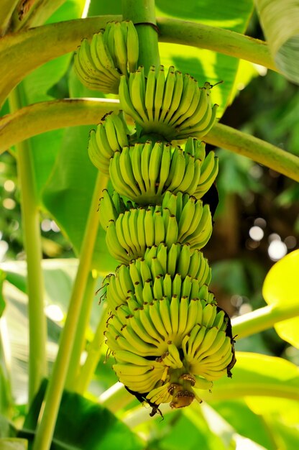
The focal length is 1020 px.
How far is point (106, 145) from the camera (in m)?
2.250
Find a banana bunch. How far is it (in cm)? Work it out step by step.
Position in the image: (155, 223)
Edges: (129, 21), (178, 407)
Apparent span = √((178 - 129)² + (407 - 21)²) = 389 px
Real span ≈ 80.0 cm
Depth = focal length × real span / apparent span = 1020 × 80.0 / 389 = 209.8 cm
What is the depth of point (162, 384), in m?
2.028
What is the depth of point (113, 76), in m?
2.372
